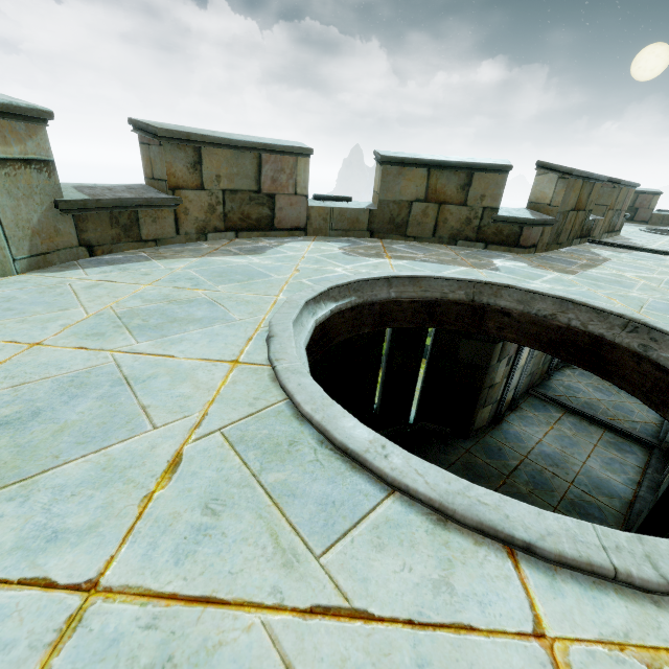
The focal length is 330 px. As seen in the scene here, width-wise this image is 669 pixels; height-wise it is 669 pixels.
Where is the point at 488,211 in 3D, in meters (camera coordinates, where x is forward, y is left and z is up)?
(6.04, -2.78, 2.22)

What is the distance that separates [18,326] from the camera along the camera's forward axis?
2.24 meters

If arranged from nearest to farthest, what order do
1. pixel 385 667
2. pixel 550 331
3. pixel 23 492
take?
pixel 385 667 < pixel 23 492 < pixel 550 331

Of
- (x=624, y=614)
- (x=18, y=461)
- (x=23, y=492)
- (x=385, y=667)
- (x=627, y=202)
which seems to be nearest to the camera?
(x=385, y=667)

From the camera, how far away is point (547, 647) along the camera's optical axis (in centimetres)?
87

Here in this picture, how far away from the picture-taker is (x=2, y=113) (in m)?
2.84

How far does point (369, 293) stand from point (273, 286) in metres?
1.09

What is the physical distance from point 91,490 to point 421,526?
45.9 inches

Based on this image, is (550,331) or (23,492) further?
(550,331)

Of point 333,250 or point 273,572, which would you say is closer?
point 273,572

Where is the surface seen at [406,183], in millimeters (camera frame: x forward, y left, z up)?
(6078, -1301, 2745)

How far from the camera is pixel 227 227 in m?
5.33

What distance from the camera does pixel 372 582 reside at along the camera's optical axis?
3.22ft

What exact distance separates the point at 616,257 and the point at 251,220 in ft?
23.0

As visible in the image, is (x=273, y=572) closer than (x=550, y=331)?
Yes

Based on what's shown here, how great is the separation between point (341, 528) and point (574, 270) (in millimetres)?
5759

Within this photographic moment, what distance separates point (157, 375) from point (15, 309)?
5.13 ft

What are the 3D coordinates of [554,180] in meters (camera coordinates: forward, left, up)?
(6.09, -4.01, 2.81)

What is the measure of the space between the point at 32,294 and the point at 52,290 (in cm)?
14

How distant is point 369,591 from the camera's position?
3.15ft

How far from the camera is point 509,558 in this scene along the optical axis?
1.08 m

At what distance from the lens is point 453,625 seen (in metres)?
0.90

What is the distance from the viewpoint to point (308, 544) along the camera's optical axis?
1070mm
